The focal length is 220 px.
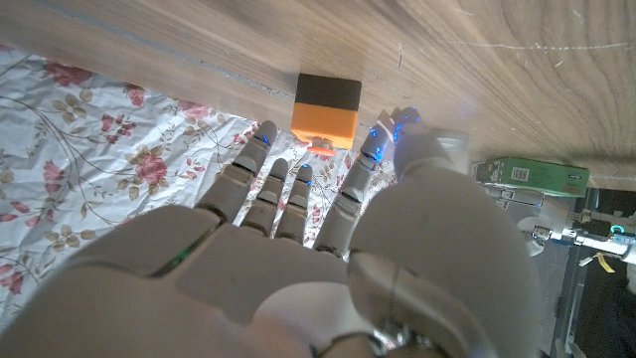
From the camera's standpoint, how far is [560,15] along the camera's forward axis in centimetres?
12.9

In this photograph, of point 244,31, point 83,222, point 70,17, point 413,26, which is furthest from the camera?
point 83,222

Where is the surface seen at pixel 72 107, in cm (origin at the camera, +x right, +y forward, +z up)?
(-46.5, 41.5, 13.6)

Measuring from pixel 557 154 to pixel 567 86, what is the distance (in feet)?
0.946

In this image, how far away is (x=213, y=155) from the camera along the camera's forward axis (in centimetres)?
54.9

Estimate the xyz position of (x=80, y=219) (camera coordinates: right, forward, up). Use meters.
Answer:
(-0.476, 0.440, -0.059)

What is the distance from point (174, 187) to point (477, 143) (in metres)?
0.642

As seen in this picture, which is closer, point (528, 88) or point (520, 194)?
point (528, 88)

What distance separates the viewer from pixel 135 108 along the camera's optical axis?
0.459m

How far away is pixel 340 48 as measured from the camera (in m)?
0.199

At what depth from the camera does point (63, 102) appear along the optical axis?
409mm

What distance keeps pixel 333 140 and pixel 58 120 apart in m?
0.518

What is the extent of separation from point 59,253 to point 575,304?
253.5 cm

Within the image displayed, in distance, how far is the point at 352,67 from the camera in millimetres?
227

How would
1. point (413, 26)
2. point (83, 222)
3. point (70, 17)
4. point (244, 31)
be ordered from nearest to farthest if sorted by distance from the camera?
point (413, 26) < point (244, 31) < point (70, 17) < point (83, 222)

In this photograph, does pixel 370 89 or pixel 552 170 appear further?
pixel 552 170

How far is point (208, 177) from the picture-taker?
21.58 inches

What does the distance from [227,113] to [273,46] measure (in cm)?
38.6

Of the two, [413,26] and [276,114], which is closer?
[413,26]

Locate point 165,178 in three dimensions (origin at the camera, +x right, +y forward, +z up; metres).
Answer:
(-0.352, 0.502, 0.018)

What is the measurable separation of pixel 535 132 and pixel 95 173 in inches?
30.06

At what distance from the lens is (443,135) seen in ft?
1.214

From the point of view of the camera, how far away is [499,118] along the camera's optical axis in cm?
28.7
